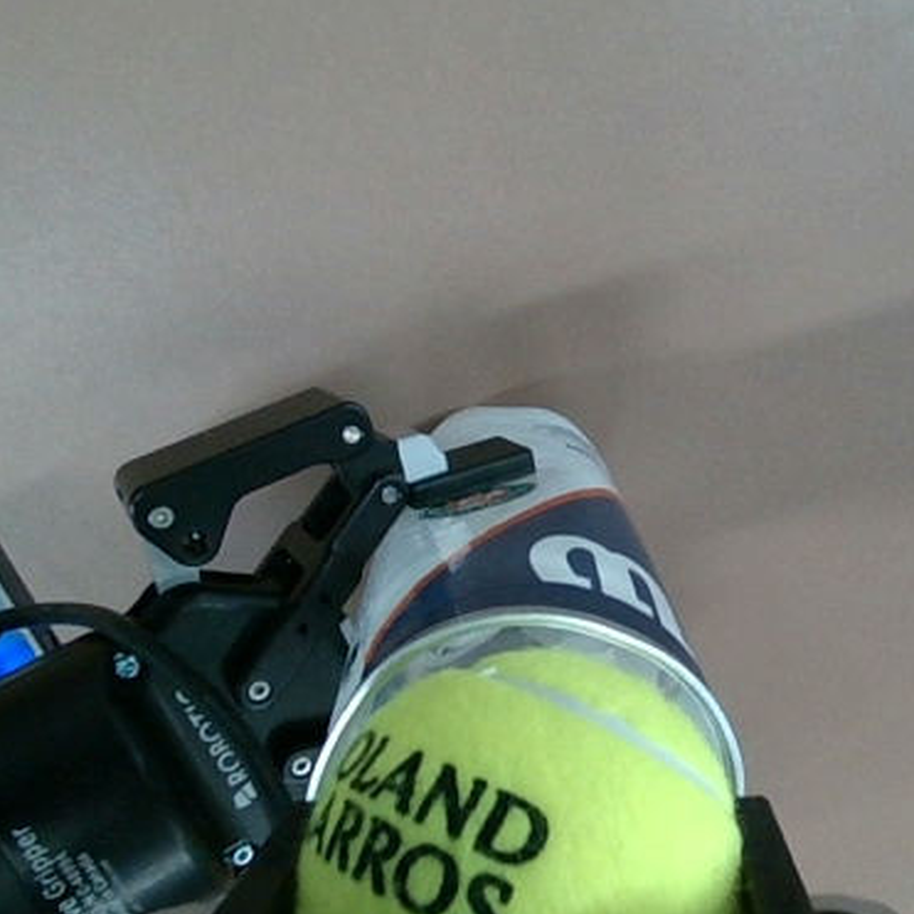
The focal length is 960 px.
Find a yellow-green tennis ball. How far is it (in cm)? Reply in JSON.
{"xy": [518, 880], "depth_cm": 11.4}
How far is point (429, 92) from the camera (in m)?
0.32
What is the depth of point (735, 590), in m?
0.38
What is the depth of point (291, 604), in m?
0.23
